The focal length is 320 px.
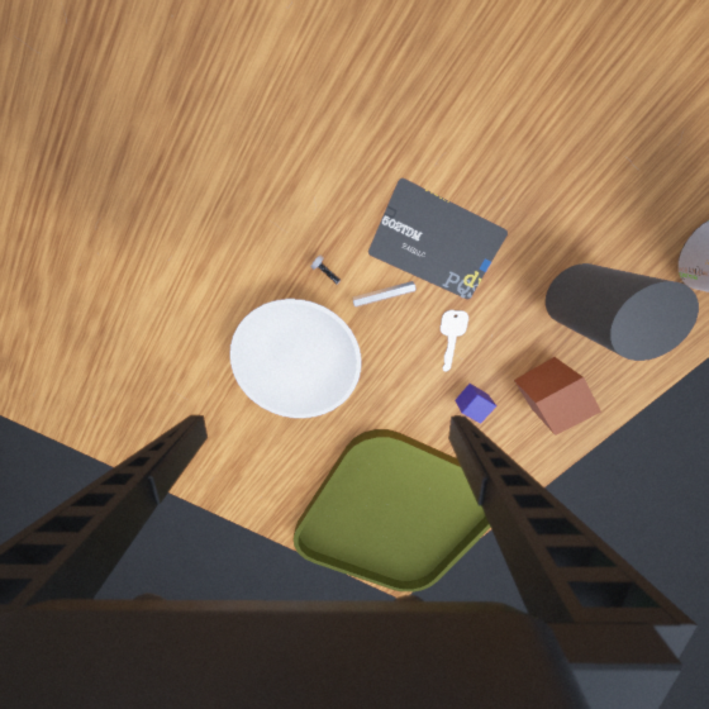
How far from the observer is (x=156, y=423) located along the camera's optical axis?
29.3cm

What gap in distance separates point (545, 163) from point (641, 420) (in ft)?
3.93

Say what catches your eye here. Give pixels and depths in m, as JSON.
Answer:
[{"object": "bowl", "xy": [295, 358], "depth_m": 0.263}, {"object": "cylinder", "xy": [623, 309], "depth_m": 0.179}, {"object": "key", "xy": [452, 331], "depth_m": 0.254}, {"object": "cube", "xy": [475, 403], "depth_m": 0.260}, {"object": "card", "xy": [436, 239], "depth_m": 0.229}, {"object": "bolt", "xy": [324, 269], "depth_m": 0.230}]

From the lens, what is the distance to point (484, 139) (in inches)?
8.12

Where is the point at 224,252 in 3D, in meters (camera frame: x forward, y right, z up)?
(0.234, -0.094, 0.074)

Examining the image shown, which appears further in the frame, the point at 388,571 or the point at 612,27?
the point at 388,571

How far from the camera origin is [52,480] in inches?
44.83

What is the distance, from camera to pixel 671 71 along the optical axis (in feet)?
0.63

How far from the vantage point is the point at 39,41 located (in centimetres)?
18.7

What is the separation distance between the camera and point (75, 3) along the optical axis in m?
0.18

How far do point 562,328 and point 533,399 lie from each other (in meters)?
0.06

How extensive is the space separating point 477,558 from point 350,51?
1.58m

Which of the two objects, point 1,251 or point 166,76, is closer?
point 166,76

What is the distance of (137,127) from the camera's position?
0.20 metres

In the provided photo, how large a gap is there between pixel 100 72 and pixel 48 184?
7.9 centimetres

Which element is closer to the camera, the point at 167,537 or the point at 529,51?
the point at 529,51

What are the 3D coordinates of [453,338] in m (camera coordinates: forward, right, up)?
(0.257, 0.079, 0.013)

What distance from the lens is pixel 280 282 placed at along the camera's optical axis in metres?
0.24
